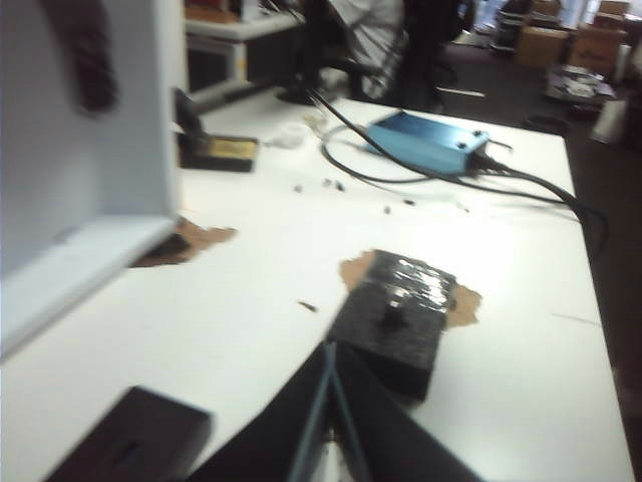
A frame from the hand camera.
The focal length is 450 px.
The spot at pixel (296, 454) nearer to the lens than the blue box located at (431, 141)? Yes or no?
yes

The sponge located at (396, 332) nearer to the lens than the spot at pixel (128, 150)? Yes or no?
yes

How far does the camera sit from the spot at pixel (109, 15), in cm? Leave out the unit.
30.9

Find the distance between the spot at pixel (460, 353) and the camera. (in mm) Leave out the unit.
342

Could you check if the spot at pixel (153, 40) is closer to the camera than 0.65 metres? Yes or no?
yes

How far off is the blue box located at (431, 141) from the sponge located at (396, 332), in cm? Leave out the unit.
32.7

